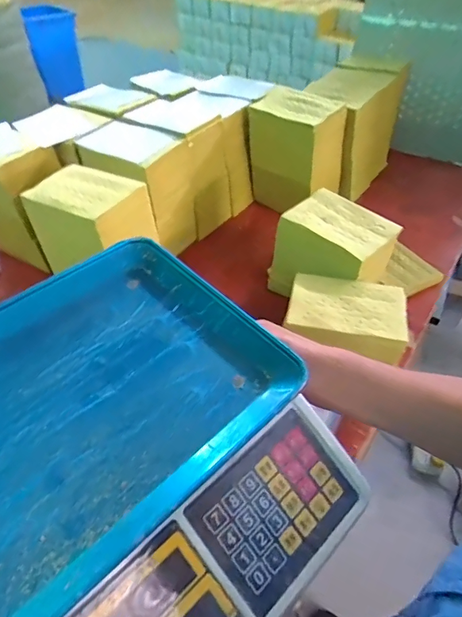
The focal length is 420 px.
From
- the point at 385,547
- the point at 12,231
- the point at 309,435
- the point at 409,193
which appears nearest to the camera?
the point at 309,435

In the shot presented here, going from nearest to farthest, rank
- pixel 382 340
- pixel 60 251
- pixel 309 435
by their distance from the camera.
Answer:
pixel 309 435, pixel 382 340, pixel 60 251

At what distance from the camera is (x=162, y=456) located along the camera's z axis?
30.6 cm

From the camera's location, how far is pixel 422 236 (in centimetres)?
100.7

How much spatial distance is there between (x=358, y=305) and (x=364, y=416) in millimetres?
224

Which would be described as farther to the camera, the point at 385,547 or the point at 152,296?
the point at 385,547

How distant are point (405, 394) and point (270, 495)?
16.9 cm

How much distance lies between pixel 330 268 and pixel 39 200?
17.99 inches

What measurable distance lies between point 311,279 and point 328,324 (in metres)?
0.098

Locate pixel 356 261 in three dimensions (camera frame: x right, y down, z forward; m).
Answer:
(0.188, -0.071, 0.627)

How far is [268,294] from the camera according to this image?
805mm

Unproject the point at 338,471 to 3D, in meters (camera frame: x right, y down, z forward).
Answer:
(0.092, 0.138, 0.357)

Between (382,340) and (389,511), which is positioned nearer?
(382,340)

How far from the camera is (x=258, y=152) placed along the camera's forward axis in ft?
2.903

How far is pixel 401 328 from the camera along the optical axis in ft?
1.861

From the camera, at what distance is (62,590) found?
24.3 centimetres

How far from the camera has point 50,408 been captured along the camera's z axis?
324 mm

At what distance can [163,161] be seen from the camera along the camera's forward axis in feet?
2.394

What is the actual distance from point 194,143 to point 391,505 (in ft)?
3.877

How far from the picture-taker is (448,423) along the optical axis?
1.301 ft

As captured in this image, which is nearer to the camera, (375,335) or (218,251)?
(375,335)

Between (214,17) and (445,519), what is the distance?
267.2 centimetres

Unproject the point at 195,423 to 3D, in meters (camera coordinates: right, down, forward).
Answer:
(-0.028, 0.088, 0.323)
